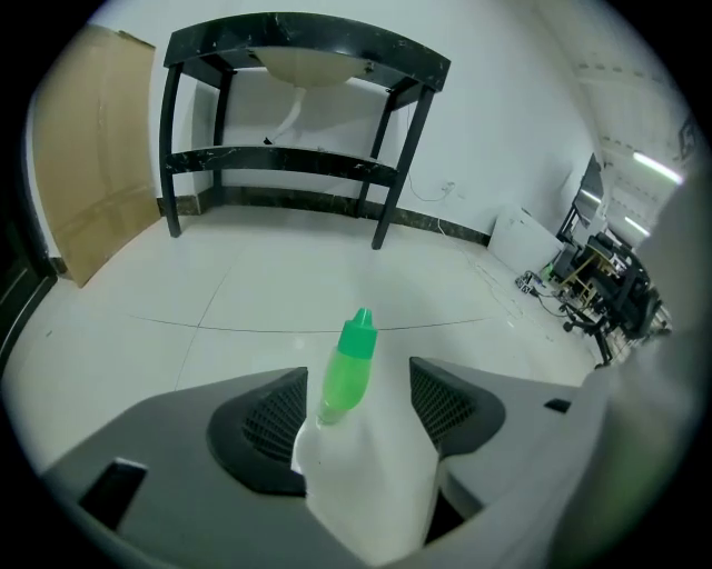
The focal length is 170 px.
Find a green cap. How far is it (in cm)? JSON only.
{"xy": [357, 342], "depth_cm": 12.2}
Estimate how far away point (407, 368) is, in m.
0.34
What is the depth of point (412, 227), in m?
1.22
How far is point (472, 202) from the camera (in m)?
1.16
